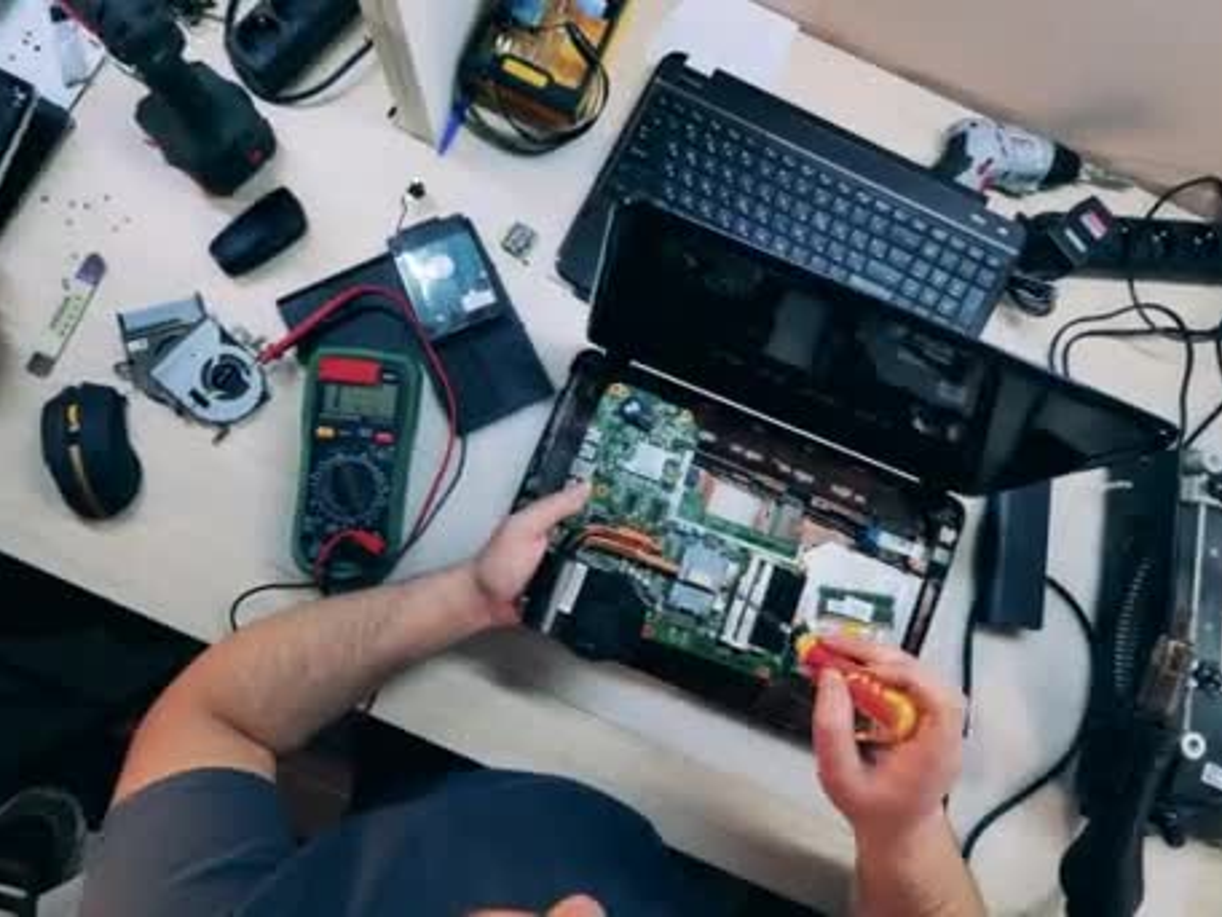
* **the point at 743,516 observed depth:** 149 centimetres
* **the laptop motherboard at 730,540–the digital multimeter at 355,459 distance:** 32 centimetres
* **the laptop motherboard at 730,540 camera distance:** 148 centimetres
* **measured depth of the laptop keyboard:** 154 centimetres
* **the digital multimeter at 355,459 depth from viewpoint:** 148 centimetres
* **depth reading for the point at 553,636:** 146 centimetres
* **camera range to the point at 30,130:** 151 centimetres
